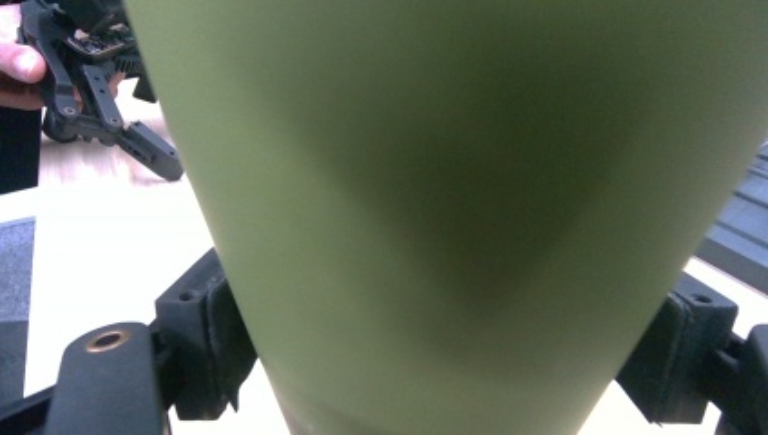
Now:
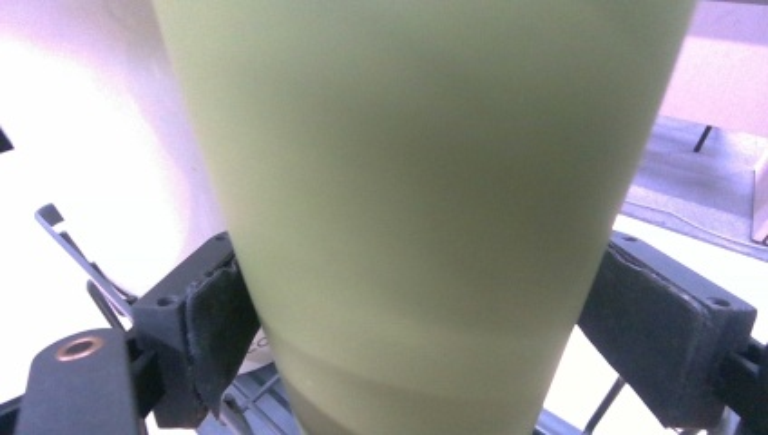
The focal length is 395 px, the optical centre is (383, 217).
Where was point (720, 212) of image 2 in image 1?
out of view
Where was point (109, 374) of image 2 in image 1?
on the gripper
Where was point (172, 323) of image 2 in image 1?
moved
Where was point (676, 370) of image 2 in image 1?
on the gripper
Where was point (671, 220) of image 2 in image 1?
out of view
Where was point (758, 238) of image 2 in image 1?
out of view
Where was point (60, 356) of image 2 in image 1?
on the gripper
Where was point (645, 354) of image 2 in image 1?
on the gripper
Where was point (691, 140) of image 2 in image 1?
out of view
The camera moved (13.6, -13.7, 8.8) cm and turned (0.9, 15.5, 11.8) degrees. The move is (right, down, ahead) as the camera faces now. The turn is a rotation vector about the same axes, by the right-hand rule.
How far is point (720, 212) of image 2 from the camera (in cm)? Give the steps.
Same point in image 1: out of view, so can't triangulate
Depth ~ 145.4 cm
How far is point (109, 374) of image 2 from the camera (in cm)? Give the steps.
Same point in image 1: it moves with the camera, so can't triangulate
Depth ~ 5.4 cm
